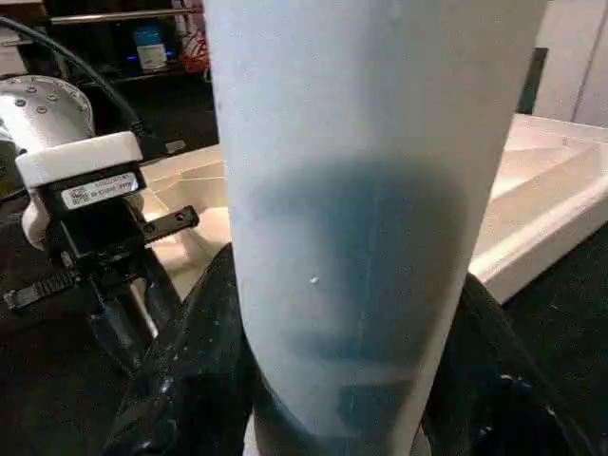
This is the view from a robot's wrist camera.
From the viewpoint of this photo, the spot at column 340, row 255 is 5cm away.
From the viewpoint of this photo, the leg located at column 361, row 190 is 5cm away.
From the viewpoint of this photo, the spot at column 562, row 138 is 39cm away.
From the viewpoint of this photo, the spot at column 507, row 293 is 25cm away.
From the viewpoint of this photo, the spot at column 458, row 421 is 7cm away.
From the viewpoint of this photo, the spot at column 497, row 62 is 4cm away.
